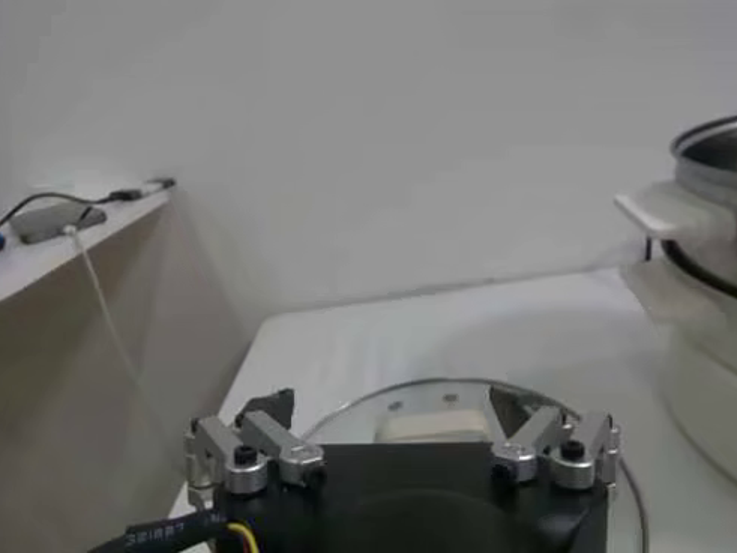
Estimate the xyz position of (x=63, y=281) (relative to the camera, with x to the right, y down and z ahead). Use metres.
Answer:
(-0.464, 0.008, 0.744)

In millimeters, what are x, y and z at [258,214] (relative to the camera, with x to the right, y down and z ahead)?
(-154, -87, 697)

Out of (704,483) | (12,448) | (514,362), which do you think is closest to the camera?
(704,483)

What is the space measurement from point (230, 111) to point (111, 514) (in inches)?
30.49

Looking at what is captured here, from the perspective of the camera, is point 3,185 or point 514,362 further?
point 3,185

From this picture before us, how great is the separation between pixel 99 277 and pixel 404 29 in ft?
1.832

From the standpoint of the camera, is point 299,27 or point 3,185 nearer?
point 299,27

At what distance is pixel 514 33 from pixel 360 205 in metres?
0.281

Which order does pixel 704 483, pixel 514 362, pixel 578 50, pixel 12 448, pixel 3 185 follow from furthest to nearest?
pixel 12 448 > pixel 3 185 > pixel 578 50 > pixel 514 362 > pixel 704 483

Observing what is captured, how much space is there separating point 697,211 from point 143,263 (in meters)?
0.688

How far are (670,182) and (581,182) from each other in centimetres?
31.9

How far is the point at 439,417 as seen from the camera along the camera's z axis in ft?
1.188

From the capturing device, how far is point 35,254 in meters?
0.447

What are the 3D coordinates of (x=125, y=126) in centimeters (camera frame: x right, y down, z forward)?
(-32.9, -20.2, 66.6)

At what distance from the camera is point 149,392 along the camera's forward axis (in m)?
0.812

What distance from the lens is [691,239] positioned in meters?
0.298

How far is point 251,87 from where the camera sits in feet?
2.091

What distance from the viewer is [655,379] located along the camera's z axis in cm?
45.3

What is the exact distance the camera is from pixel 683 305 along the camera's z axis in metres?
0.317

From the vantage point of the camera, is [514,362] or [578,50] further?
[578,50]

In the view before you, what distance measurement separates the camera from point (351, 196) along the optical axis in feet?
2.229

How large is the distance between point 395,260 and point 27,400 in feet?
2.203

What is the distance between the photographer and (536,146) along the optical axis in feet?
2.106
